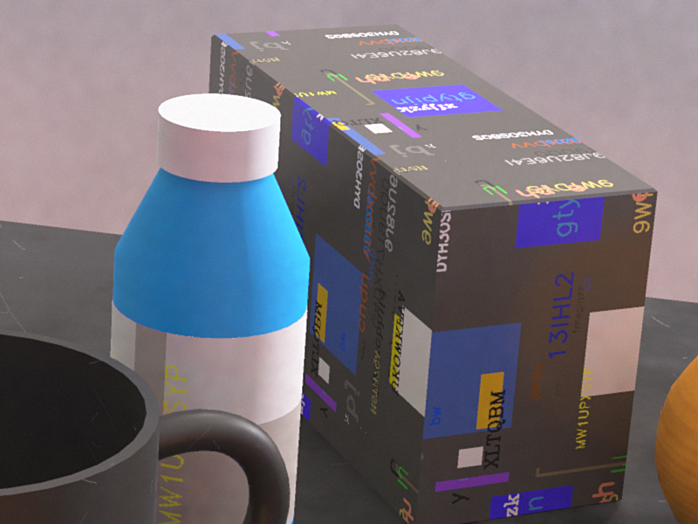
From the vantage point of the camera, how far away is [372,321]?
693 mm

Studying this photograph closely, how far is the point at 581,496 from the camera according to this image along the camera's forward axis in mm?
699

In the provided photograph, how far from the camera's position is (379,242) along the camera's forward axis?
68.4cm

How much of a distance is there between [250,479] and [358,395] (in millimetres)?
117

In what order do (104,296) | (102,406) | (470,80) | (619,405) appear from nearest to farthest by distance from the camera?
(102,406) → (619,405) → (470,80) → (104,296)

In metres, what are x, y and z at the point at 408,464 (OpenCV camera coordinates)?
(0.016, 0.055, 0.679)

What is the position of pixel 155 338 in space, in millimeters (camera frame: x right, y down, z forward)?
(-47, 19, 612)

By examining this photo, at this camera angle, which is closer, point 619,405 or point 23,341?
point 23,341

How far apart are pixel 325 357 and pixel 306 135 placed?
0.212 feet

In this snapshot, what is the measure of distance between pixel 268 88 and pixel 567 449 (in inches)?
5.70

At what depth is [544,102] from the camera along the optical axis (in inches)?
39.71

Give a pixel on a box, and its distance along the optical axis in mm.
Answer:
(452, 274), 655 mm

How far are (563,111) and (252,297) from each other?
0.422m

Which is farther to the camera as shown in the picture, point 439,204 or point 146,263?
point 439,204

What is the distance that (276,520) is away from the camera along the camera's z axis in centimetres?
59.6

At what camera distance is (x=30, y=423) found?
0.603 meters

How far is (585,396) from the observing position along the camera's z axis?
68.7cm

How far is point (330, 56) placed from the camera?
30.34 inches
